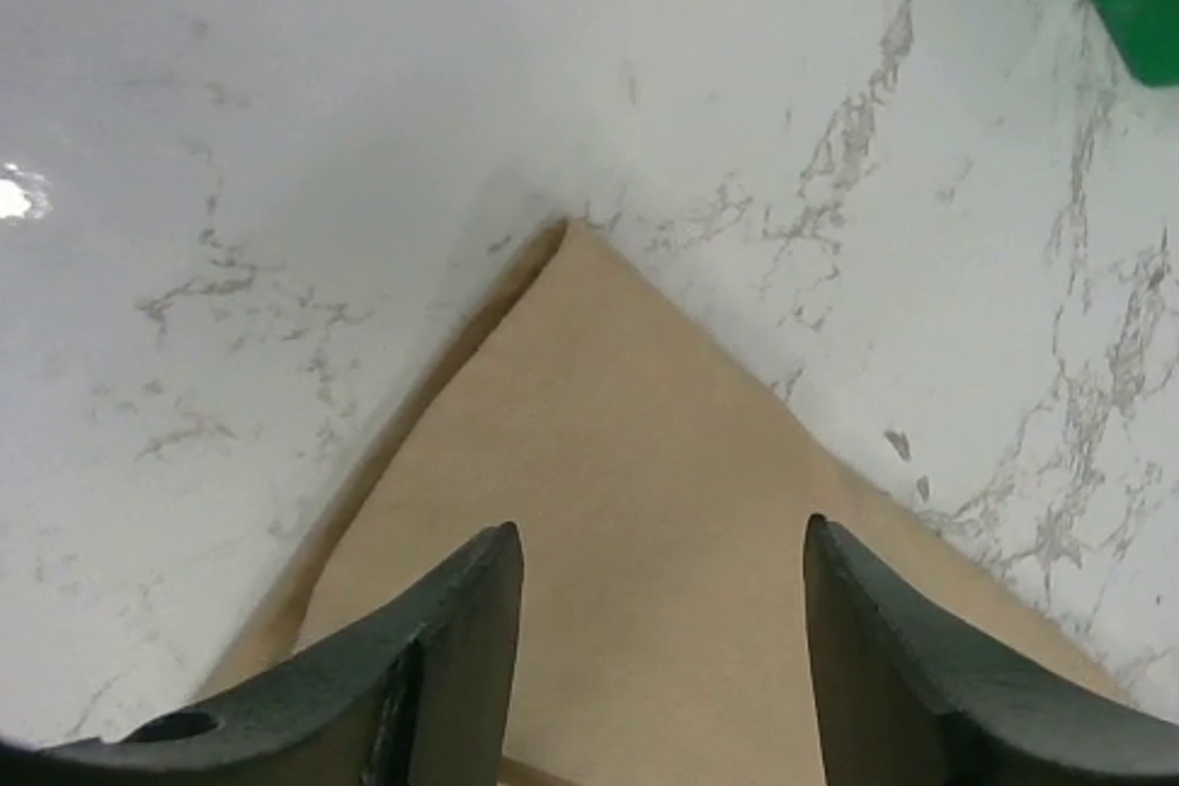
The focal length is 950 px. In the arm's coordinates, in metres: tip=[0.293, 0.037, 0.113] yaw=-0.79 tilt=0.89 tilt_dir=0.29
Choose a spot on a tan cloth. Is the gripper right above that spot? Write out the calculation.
Tan cloth: pixel (658, 481)
Going straight down, the gripper lands at: (455, 464)
Gap right in the picture ≈ 0.058 m
Gap up in the picture ≈ -0.010 m
Picture right, in the arm's axes = (cos(yaw), sin(yaw)) = (cos(-0.79), sin(-0.79)) = (0.704, -0.710)
Picture up, in the arm's axes = (-sin(yaw), cos(yaw)) = (0.710, 0.704)
Move = gap right × picture right + gap up × picture up = 0.058 × (0.704, -0.710) + (-0.010) × (0.710, 0.704) = (0.034, -0.048) m
New position = tip + move = (0.293, 0.037) + (0.034, -0.048) = (0.327, -0.011) m
Distance to move = √(0.034² + (-0.048)²) = 0.059 m
Lined up (within 0.02 m)? 0.059 ≥ 0.02, so no
